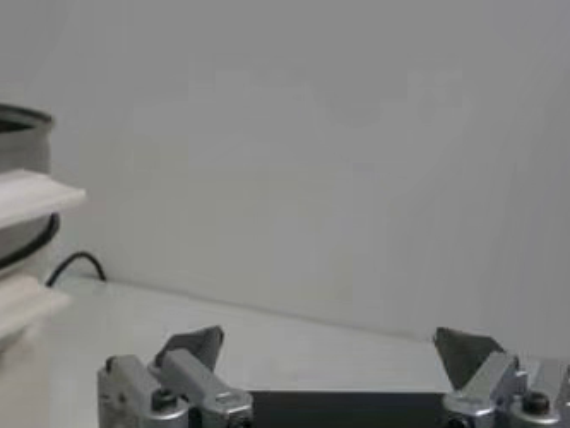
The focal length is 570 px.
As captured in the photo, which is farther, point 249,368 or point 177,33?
point 177,33

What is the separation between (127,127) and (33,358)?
1.104 feet

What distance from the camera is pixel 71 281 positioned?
0.691 meters

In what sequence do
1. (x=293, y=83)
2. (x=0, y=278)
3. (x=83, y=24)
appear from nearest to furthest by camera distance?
(x=0, y=278) < (x=293, y=83) < (x=83, y=24)

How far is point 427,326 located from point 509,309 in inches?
3.37

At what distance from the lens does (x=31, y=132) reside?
13.04 inches

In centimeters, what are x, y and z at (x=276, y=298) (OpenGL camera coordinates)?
(-0.9, -9.5, -64.1)

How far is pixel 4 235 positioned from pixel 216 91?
13.19 inches

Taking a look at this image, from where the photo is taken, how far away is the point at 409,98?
552mm

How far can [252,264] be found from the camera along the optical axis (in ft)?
2.100

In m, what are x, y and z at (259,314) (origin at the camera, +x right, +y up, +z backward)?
(-0.028, -0.111, -0.634)

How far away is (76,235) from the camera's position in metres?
0.699

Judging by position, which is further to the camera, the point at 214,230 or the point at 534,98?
the point at 214,230

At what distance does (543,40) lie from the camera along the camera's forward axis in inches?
19.98

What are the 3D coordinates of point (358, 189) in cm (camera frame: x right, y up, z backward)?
(7.7, 2.6, -58.7)

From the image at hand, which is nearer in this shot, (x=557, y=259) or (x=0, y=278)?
(x=0, y=278)

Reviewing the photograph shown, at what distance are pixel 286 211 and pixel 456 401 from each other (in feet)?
1.528

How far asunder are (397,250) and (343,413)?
444 mm

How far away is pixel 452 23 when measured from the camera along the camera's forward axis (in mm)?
526

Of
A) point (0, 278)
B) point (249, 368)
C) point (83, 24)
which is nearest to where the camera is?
point (0, 278)

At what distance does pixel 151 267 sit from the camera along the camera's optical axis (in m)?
0.678

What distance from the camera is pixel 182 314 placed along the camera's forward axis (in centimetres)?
61.9

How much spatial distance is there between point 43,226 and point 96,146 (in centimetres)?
31.5
